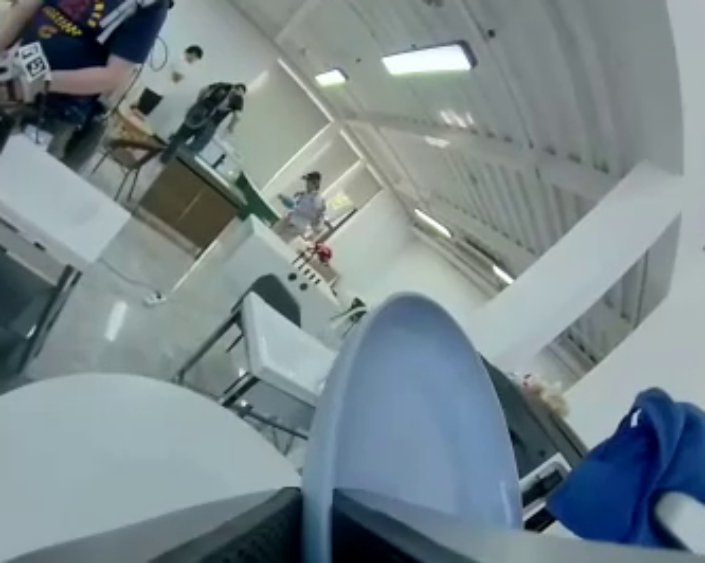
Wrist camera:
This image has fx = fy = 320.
pixel (x=111, y=166) farther than the worktop at (x=47, y=470) by: 2.58 metres
closer to camera (pixel (x=543, y=208) vs pixel (x=377, y=115)): Pixel (x=543, y=208)
pixel (x=490, y=109) camera depth: 2.61 metres
